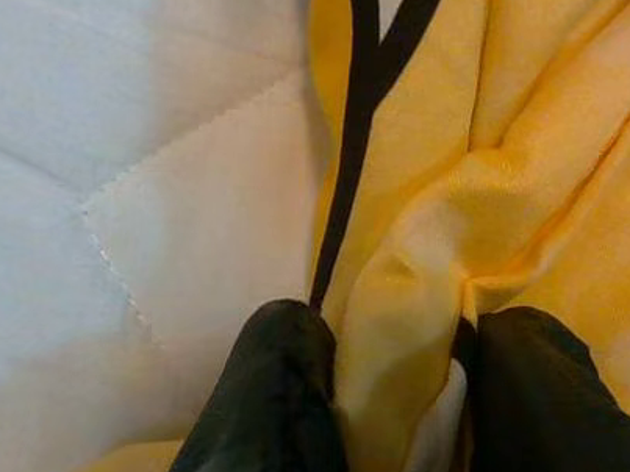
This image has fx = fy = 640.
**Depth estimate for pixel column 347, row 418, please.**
About 0.076 m.

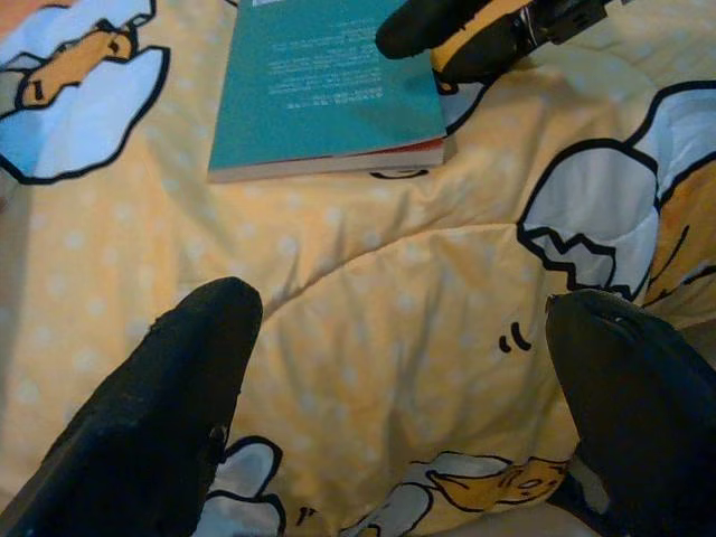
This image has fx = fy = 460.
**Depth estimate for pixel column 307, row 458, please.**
About 0.273 m.

